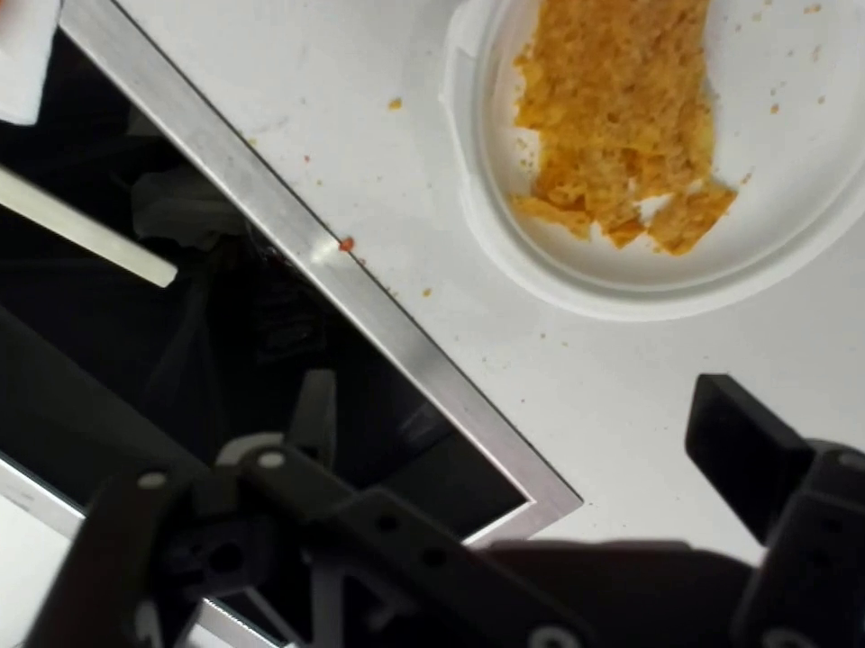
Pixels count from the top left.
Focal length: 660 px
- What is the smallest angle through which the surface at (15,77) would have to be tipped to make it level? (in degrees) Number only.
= 4
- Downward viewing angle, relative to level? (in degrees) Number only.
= 62
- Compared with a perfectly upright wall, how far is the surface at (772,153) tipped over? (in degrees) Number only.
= 88
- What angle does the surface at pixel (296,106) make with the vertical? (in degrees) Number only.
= 90
